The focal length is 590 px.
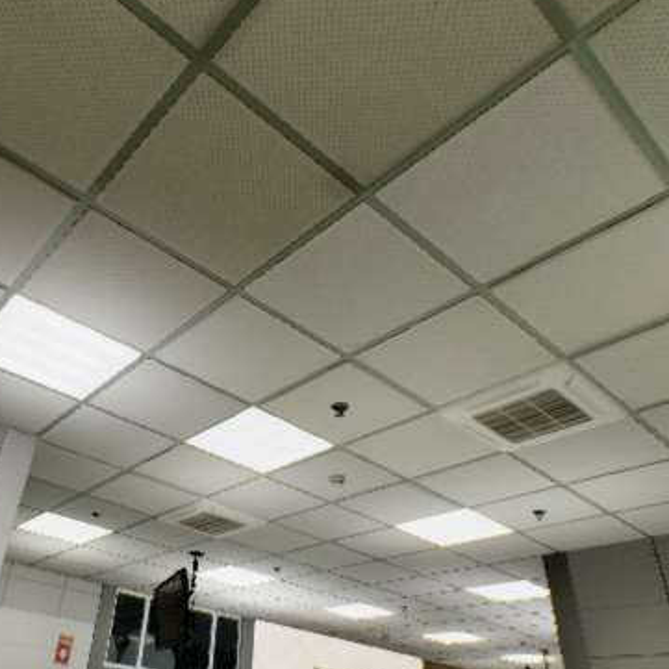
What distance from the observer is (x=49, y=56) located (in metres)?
2.34

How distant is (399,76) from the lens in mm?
2534

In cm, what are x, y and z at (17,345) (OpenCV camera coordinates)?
(-229, 8, 395)

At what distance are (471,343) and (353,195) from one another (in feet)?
4.93

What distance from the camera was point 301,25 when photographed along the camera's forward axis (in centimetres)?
233

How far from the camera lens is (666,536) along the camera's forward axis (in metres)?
7.07

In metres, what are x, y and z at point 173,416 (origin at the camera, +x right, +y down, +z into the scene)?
(-1.38, 0.70, 4.82)

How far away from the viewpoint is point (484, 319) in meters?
3.85

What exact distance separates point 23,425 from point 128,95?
3616 millimetres

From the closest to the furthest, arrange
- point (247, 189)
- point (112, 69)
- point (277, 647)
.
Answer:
1. point (112, 69)
2. point (247, 189)
3. point (277, 647)

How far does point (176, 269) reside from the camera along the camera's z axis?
3.38 meters

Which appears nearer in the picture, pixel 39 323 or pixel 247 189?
pixel 247 189

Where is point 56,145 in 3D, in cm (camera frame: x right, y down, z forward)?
(-132, -89, 267)

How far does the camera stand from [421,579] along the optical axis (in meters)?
8.94

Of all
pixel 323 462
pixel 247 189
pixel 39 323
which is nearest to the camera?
pixel 247 189

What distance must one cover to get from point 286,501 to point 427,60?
496 cm

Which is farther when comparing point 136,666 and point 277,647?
point 277,647

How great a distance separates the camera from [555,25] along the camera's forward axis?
2.43 m

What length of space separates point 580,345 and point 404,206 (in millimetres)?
1724

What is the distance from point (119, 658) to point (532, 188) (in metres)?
10.3

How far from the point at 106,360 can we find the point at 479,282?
8.43 feet

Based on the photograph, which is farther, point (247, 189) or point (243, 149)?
point (247, 189)

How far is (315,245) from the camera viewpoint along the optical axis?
10.7 ft
